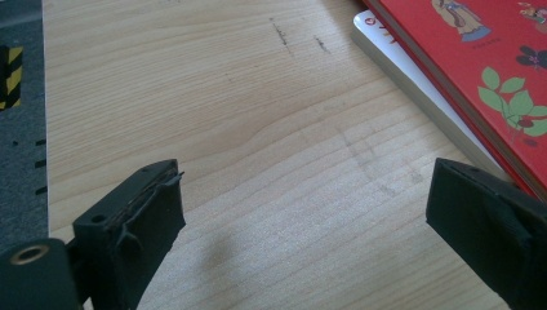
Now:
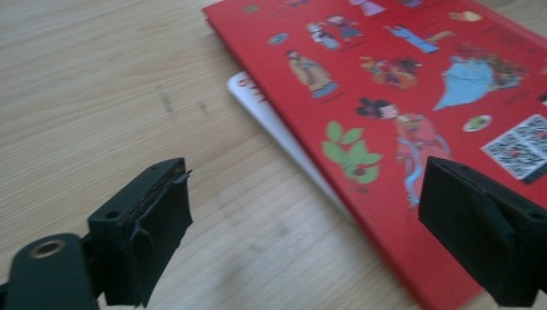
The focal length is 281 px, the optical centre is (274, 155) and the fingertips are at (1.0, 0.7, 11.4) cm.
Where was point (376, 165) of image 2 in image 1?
[545, 118]
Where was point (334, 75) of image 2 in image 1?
[486, 19]
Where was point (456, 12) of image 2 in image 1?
out of view
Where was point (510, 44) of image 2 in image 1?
out of view
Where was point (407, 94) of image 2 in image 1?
out of view
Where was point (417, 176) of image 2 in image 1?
out of view
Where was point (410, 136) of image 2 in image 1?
out of view
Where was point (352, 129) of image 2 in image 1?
[513, 78]
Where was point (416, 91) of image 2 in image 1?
out of view
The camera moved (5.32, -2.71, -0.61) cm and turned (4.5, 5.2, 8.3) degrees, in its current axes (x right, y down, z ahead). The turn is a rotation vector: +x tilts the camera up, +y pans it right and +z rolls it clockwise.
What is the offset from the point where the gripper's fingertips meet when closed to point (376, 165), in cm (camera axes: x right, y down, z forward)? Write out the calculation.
In image 1: (545, 118)
Lens distortion: small
With the camera's turn undone = (545, 118) rotated by (-4.5, -5.2, -8.3) degrees = (491, 109)
Shift in x = 491 - 376 = 115 px
Pixels from centre = 491 - 274 = 217 px
Depth = (focal length · move right - pixels from centre · move ahead) / shift = (281 · 5.32 - 217 · (-0.61)) / 115 = (1494.92 - (-132.37)) / 115 = 1627.29 / 115 = 14.2 cm
Right of the camera = (x - centre x) · depth / focal length = (376 - 274) · 14.2 / 281 = 5.2 cm
Down from the camera = (y - centre y) · depth / focal length = (165 - 155) · 14.2 / 281 = 0.5 cm
Offset = (right, down, depth) - fingertips = (5.2, 0.5, 14.2) - (1.0, 0.7, 11.4) = (4.2, -0.2, 2.8) cm
Between the fingers? no
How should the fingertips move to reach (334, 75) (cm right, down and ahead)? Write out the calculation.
In image 1: (486, 19)
Lens distortion: small
With the camera's turn undone = (486, 19) rotated by (-4.5, -5.2, -8.3) degrees = (424, 28)
Shift in x = 424 - 334 = 90 px
Pixels from centre = 424 - 274 = 150 px
Depth = (focal length · move right - pixels from centre · move ahead) / shift = (281 · 5.32 - 150 · (-0.61)) / 90 = (1494.92 - (-91.5)) / 90 = 1586.42 / 90 = 17.6 cm
Right of the camera = (x - centre x) · depth / focal length = (334 - 274) · 17.6 / 281 = 3.8 cm
Down from the camera = (y - centre y) · depth / focal length = (75 - 155) · 17.6 / 281 = -5.0 cm
Offset = (right, down, depth) - fingertips = (3.8, -5.0, 17.6) - (1.0, 0.7, 11.4) = (2.8, -5.7, 6.2) cm
Between the fingers? no
